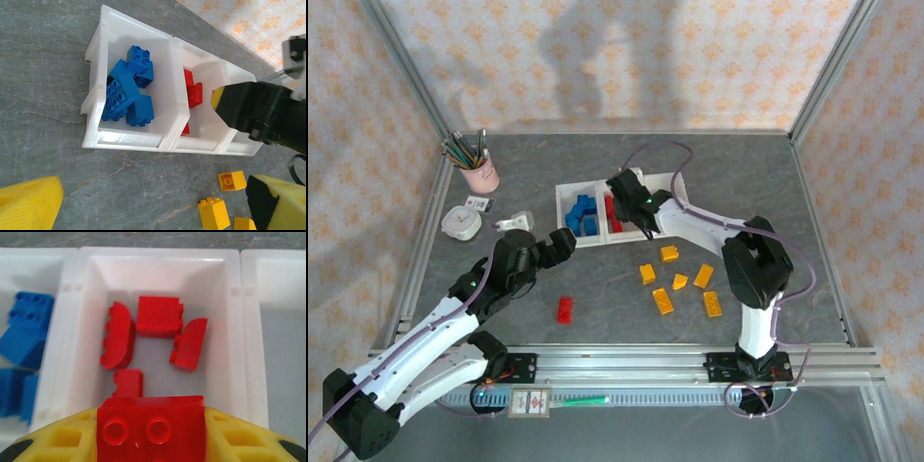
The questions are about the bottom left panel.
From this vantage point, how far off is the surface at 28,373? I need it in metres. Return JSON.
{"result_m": 0.192}
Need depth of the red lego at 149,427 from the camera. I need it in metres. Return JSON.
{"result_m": 0.076}
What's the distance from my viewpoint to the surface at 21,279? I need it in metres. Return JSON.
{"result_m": 0.176}
